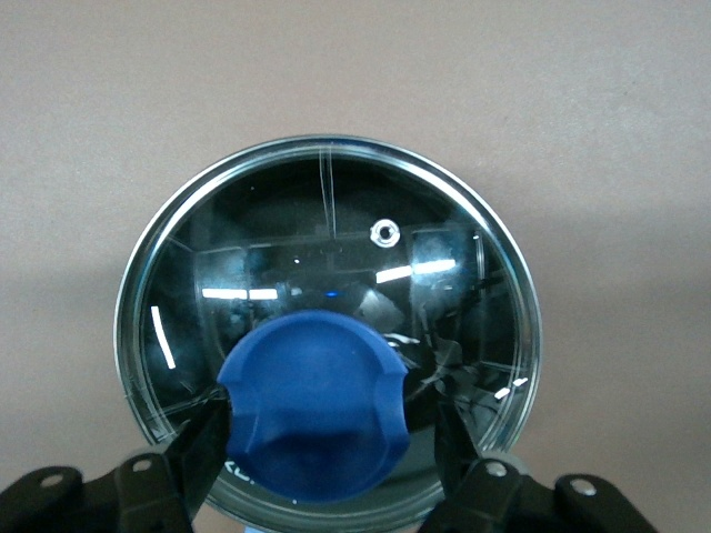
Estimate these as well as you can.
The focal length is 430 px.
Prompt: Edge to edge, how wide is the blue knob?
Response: Roughly 52 millimetres.

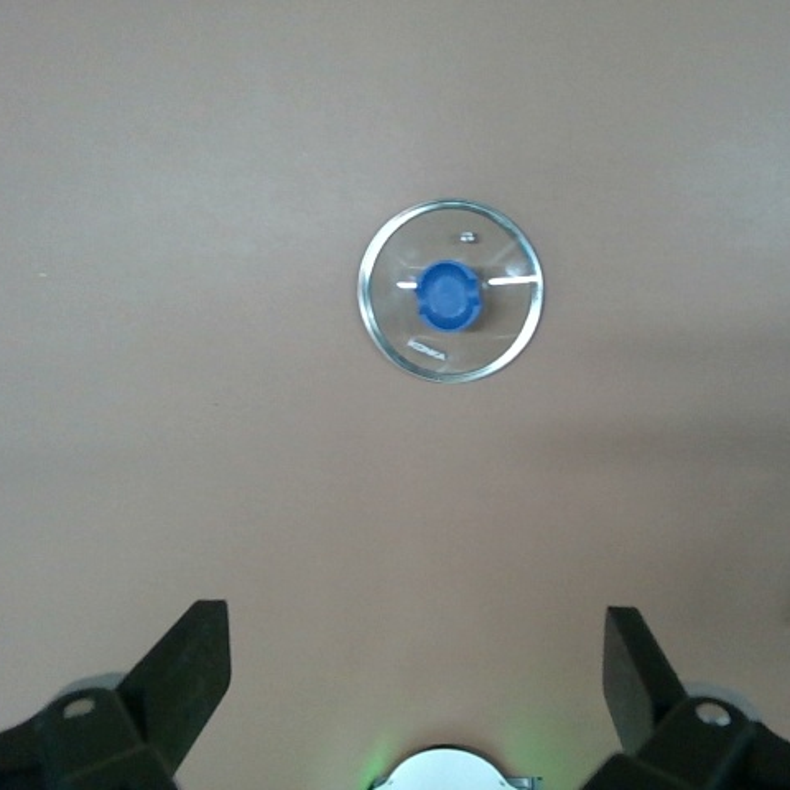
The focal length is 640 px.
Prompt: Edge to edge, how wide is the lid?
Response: Roughly 177 millimetres.

